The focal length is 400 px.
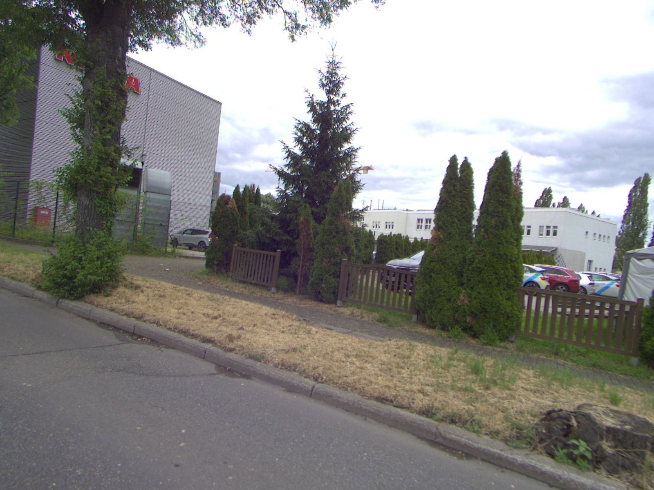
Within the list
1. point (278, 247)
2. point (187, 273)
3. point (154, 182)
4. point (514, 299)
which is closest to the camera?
point (514, 299)

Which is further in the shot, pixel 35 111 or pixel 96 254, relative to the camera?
pixel 35 111

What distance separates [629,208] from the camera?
78.9m

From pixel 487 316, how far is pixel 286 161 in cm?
776

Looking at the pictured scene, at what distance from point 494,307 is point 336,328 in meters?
2.99

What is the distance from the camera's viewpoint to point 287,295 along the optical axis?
10868 millimetres

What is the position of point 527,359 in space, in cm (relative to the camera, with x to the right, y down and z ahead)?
(341, 188, 685)

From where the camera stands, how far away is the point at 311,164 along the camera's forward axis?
13.4m

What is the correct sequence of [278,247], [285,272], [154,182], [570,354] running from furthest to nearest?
1. [154,182]
2. [278,247]
3. [285,272]
4. [570,354]

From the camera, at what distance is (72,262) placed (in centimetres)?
702

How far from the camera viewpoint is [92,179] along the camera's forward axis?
7.52m

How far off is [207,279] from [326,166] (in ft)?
16.8

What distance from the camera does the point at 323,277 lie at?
9.89m

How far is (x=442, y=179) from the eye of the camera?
8.59 metres

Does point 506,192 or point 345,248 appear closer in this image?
point 506,192

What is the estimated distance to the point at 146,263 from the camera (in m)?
15.8

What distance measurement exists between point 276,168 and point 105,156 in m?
6.15

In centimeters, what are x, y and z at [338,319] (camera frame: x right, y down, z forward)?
(23, 153, 858)

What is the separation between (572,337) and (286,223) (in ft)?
27.3

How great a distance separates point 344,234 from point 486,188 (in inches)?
135

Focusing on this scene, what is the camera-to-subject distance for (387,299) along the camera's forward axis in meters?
11.0

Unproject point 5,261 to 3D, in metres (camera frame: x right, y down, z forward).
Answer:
(-8.60, 0.42, 10.67)
